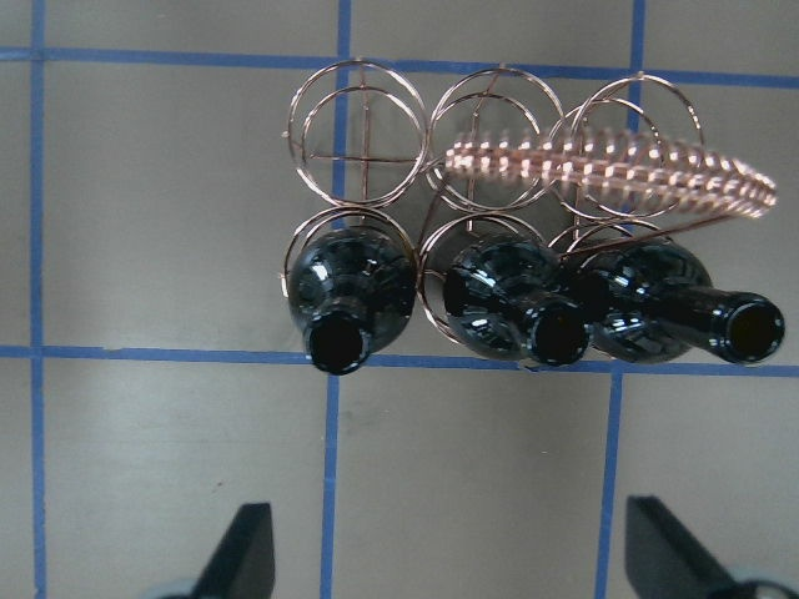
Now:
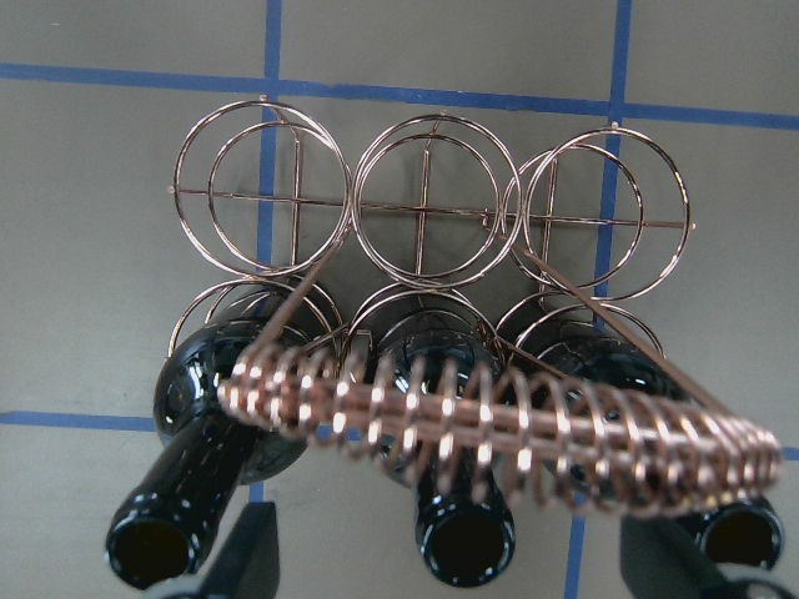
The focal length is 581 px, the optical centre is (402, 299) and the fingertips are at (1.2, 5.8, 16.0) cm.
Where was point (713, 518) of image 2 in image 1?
[731, 314]
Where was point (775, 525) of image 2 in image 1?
[778, 315]
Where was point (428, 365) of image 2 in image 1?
[501, 256]
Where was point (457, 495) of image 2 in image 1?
[547, 301]
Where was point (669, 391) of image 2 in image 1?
[696, 278]
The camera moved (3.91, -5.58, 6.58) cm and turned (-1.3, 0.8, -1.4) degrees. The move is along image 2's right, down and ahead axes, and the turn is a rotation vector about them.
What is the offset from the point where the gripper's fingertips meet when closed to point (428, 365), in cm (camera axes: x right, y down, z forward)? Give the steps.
In image 1: (501, 256)
Lens distortion: small
Without the rotation = (501, 256) rotated by (1.3, -0.8, 1.4) degrees = (494, 245)
Parallax in y = 245 − 365 = -120 px
Pixels from centre = 245 − 299 = -54 px
Depth = (focal length × move down − pixels from centre × move ahead) / parallax = (581 × (-5.58) − (-54) × 6.58) / (-120) = (-3241.98 − (-355.32)) / (-120) = -2886.66 / (-120) = 24.1 cm
Right of the camera = (x − centre x) × depth / focal length = (428 − 402) × 24.1 / 581 = 1.1 cm
Down from the camera = (y − centre y) × depth / focal length = (365 − 299) × 24.1 / 581 = 2.7 cm
Offset = (right, down, depth) − fingertips = (1.1, 2.7, 24.1) − (1.2, 5.8, 16.0) = (-0.1, -3.1, 8.1) cm
If I closed now, would that point be between the fingertips? no
